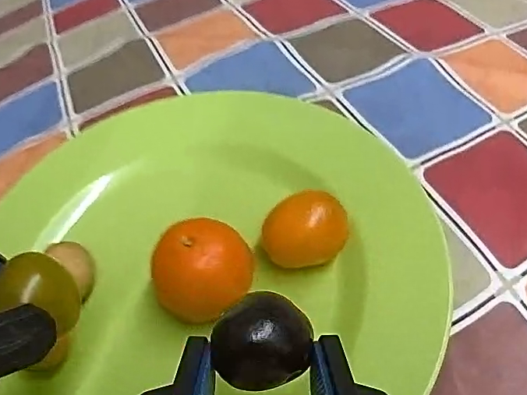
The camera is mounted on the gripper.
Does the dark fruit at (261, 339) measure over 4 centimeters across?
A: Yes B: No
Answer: B: No
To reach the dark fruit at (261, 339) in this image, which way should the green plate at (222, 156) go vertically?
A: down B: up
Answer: A: down
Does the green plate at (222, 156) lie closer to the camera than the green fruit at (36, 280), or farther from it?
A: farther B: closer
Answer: A: farther
